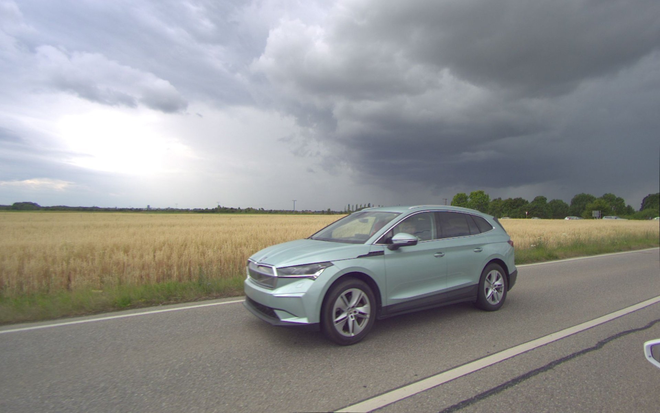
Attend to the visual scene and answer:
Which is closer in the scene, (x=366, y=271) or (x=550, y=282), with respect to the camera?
(x=366, y=271)

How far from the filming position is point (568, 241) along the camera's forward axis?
572 inches

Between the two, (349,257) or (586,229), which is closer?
(349,257)

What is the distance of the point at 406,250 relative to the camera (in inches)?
177

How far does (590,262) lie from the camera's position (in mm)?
10740

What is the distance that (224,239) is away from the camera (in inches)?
372

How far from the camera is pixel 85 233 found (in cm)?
944

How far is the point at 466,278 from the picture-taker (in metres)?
4.95

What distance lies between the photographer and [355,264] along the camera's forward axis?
4363 mm

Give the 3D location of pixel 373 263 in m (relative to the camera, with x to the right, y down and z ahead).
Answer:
(0.53, 0.68, 4.40)

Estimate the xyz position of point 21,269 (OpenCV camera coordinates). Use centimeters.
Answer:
(-554, 104, 603)

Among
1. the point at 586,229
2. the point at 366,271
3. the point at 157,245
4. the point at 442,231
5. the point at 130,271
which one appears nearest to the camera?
the point at 366,271

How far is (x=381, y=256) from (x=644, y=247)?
18084 mm

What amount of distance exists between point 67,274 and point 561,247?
16.0 meters

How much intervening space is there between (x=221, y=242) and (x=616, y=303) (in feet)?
27.9

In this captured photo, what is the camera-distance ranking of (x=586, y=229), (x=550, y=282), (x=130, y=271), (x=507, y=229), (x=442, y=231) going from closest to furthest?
(x=442, y=231) < (x=507, y=229) < (x=130, y=271) < (x=550, y=282) < (x=586, y=229)

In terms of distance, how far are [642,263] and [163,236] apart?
549 inches

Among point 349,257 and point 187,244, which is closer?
point 349,257

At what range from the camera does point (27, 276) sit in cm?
623

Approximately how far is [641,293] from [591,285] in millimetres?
880

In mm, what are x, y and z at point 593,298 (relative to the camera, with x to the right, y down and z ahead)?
(4587, 1507, 5954)

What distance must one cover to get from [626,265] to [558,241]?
4.41m

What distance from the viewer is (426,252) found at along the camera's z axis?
4.57 metres
